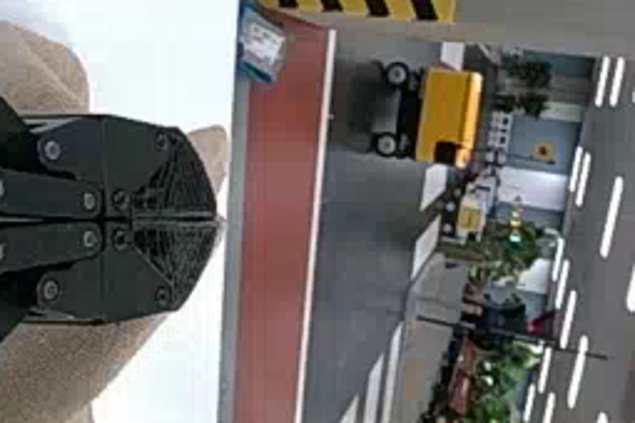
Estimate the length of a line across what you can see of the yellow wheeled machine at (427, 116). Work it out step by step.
Physical span: about 69.5 cm
Opposite edges: (421, 159), (435, 68)
Span in the image = sqrt((435 - 421)^2 + (159 - 68)^2) = 92 px
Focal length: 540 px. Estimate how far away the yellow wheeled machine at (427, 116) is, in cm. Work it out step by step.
Depth = focal length * physical span / span in the image = 540 * 69.5 / 92 = 407.9 cm
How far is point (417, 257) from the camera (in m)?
7.052
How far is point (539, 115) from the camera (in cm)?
1399.6
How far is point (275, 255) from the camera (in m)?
2.747
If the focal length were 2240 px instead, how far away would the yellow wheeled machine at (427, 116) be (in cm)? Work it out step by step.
Depth = focal length * physical span / span in the image = 2240 * 69.5 / 92 = 1692.2 cm
